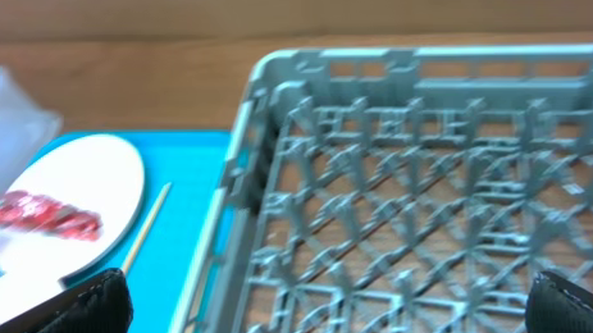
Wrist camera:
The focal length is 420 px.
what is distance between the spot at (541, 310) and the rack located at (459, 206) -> around 329 millimeters
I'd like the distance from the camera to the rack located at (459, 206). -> around 398 millimeters
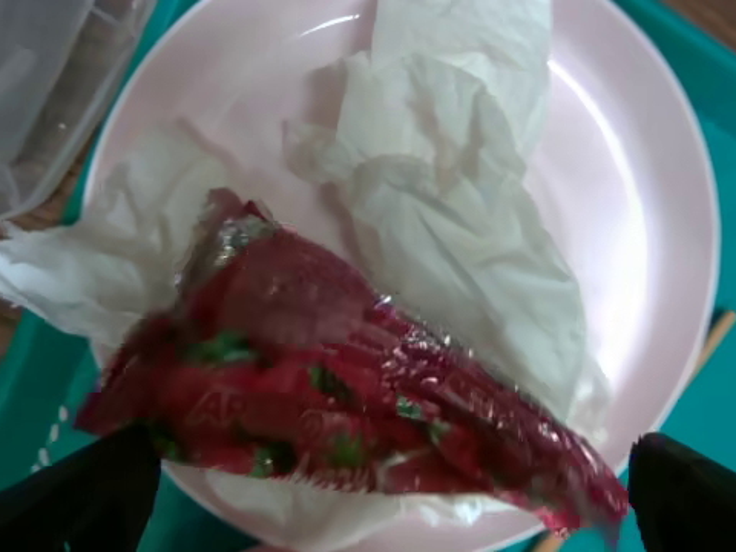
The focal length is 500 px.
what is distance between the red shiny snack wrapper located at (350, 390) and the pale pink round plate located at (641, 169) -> around 115 millimeters
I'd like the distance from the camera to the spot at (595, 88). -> around 146 millimeters
